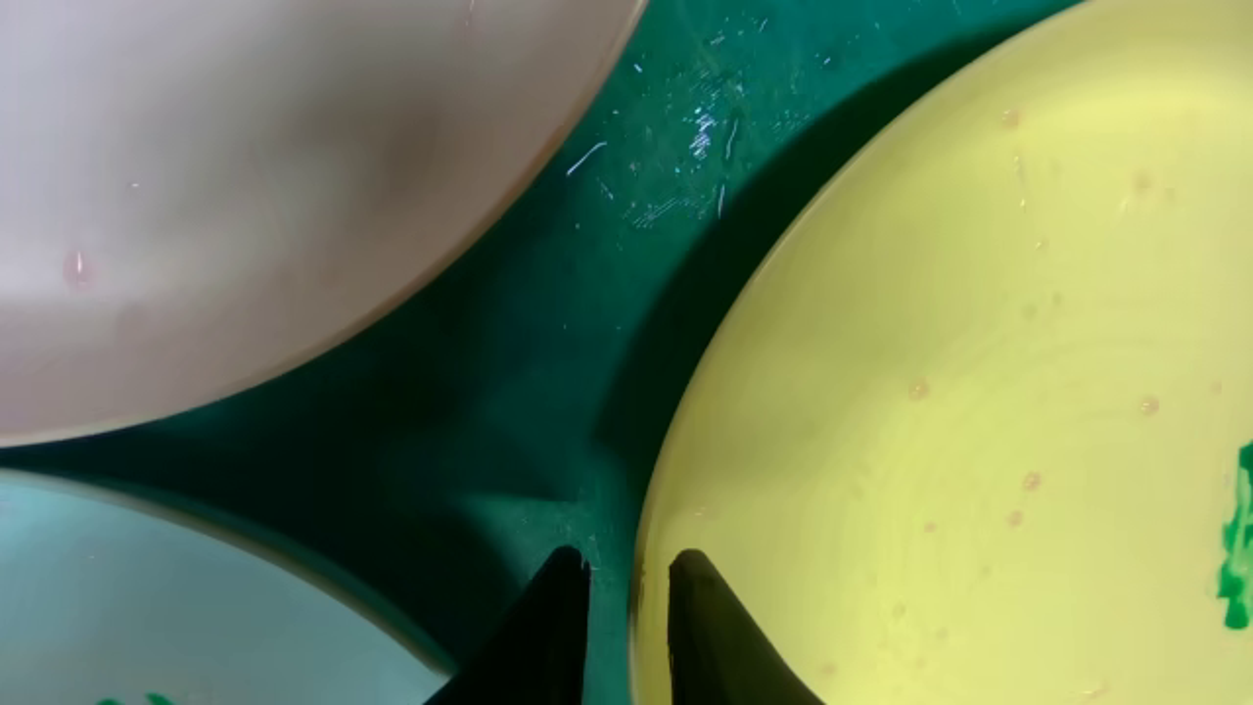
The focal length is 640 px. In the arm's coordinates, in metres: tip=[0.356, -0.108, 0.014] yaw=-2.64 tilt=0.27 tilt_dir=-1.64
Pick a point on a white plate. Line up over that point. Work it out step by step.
White plate: pixel (255, 179)
Spot straight below the gripper: (610, 522)
Error right in the image ≈ -0.050 m
Error up in the image ≈ 0.058 m
Image right, in the arm's axes = (cos(yaw), sin(yaw)) = (cos(-2.64), sin(-2.64)) = (-0.877, -0.481)
Image up, in the arm's axes = (-sin(yaw), cos(yaw)) = (0.481, -0.877)
Move = error right * image right + error up * image up = -0.050 * (-0.877, -0.481) + 0.058 * (0.481, -0.877) = (0.072, -0.027) m
New position = tip + move = (0.356, -0.108) + (0.072, -0.027) = (0.428, -0.135) m
Length of the move = sqrt(0.072^2 + (-0.027)^2) = 0.077 m
Lined up before moving (within 0.02 m)? 0.077 >= 0.02, so no
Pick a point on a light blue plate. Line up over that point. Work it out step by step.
Light blue plate: pixel (157, 610)
Spot straight below the gripper: (610, 522)
Error right in the image ≈ -0.071 m
Error up in the image ≈ -0.008 m
Image right, in the arm's axes = (cos(yaw), sin(yaw)) = (cos(-2.64), sin(-2.64)) = (-0.877, -0.481)
Image up, in the arm's axes = (-sin(yaw), cos(yaw)) = (0.481, -0.877)
Move = error right * image right + error up * image up = -0.071 * (-0.877, -0.481) + (-0.008) * (0.481, -0.877) = (0.058, 0.041) m
New position = tip + move = (0.356, -0.108) + (0.058, 0.041) = (0.414, -0.067) m
Length of the move = sqrt(0.058^2 + 0.041^2) = 0.071 m
Lined up before moving (within 0.02 m)? 0.071 >= 0.02, so no
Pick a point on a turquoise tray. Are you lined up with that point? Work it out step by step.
Turquoise tray: pixel (549, 392)
Spot straight below the gripper: (610, 522)
Error right in the image ≈ -0.009 m
Error up in the image ≈ 0.025 m
Image right, in the arm's axes = (cos(yaw), sin(yaw)) = (cos(-2.64), sin(-2.64)) = (-0.877, -0.481)
Image up, in the arm's axes = (-sin(yaw), cos(yaw)) = (0.481, -0.877)
Move = error right * image right + error up * image up = -0.009 * (-0.877, -0.481) + 0.025 * (0.481, -0.877) = (0.020, -0.018) m
New position = tip + move = (0.356, -0.108) + (0.020, -0.018) = (0.376, -0.126) m
Length of the move = sqrt(0.020^2 + (-0.018)^2) = 0.027 m
Lined up (within 0.02 m)? 0.027 >= 0.02, so no
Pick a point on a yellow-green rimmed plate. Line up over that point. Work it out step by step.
Yellow-green rimmed plate: pixel (979, 392)
Spot straight below the gripper: (610, 522)
Error right in the image ≈ 0.068 m
Error up in the image ≈ 0.022 m
Image right, in the arm's axes = (cos(yaw), sin(yaw)) = (cos(-2.64), sin(-2.64)) = (-0.877, -0.481)
Image up, in the arm's axes = (-sin(yaw), cos(yaw)) = (0.481, -0.877)
Move = error right * image right + error up * image up = 0.068 * (-0.877, -0.481) + 0.022 * (0.481, -0.877) = (-0.049, -0.052) m
New position = tip + move = (0.356, -0.108) + (-0.049, -0.052) = (0.307, -0.160) m
Length of the move = sqrt((-0.049)^2 + (-0.052)^2) = 0.071 m
Lined up before moving (within 0.02 m)? 0.071 >= 0.02, so no
